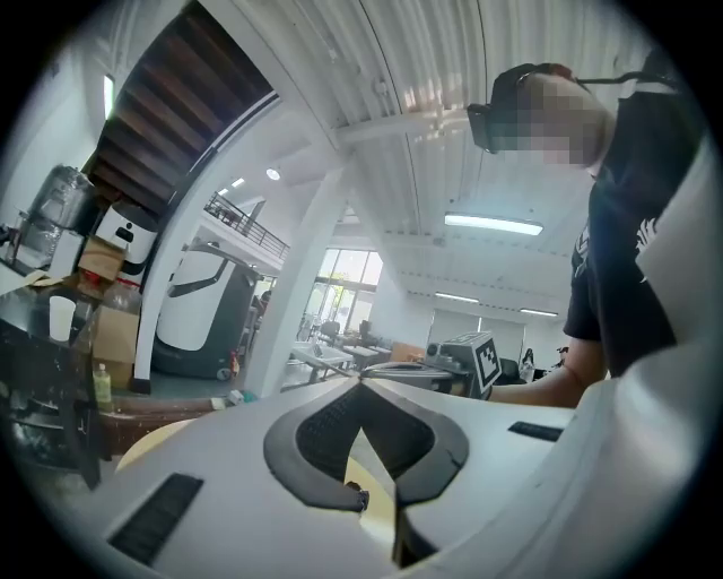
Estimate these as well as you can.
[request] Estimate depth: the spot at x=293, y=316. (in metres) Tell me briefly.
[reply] 1.32 metres from the camera.
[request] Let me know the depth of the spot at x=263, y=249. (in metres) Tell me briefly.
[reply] Roughly 6.26 metres from the viewpoint.
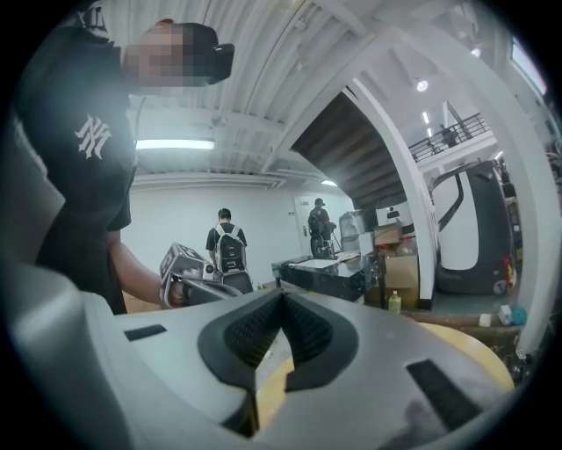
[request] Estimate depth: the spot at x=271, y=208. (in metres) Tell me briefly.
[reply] 3.36 metres from the camera.
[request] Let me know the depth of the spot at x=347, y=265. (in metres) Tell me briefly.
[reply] Roughly 0.81 metres from the viewpoint.
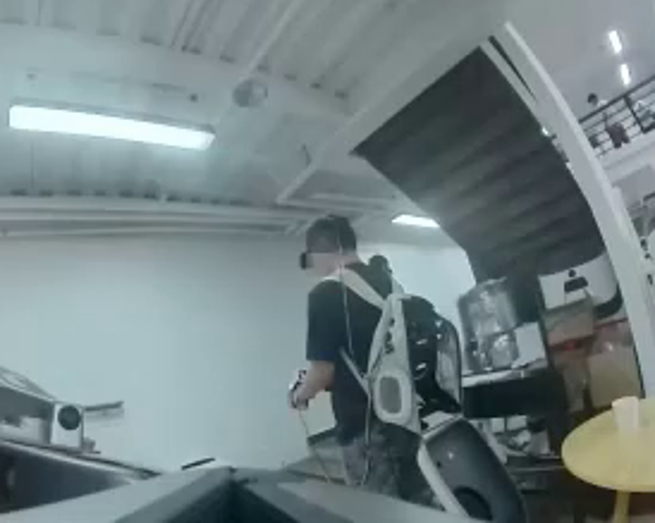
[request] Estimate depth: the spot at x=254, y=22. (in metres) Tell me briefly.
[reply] 1.81 metres from the camera.
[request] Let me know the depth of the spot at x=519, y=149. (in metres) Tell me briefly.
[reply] Roughly 2.87 metres from the viewpoint.
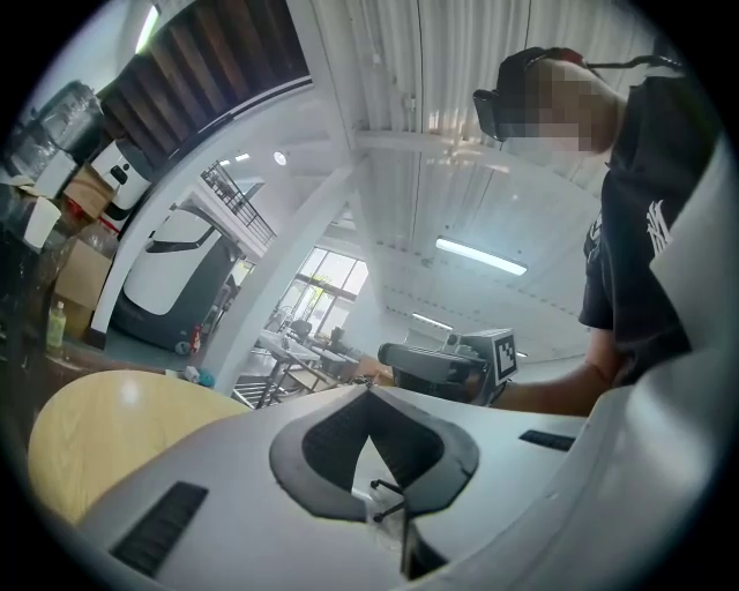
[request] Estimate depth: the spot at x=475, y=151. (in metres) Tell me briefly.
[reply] 1.04 metres from the camera.
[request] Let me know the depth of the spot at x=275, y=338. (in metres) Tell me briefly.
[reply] Roughly 1.46 metres from the viewpoint.
